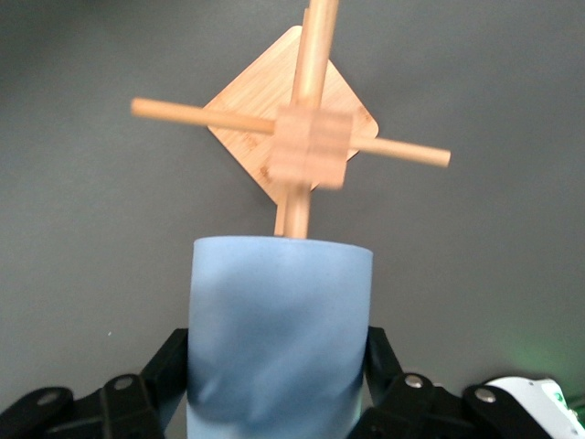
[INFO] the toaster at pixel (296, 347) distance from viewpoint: can't see any toaster
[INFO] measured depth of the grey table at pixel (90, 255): 19.0 inches
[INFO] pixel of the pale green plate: pale green plate not found
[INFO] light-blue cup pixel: (278, 329)
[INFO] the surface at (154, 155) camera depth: 17.7 inches
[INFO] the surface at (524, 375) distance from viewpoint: 22.0 inches
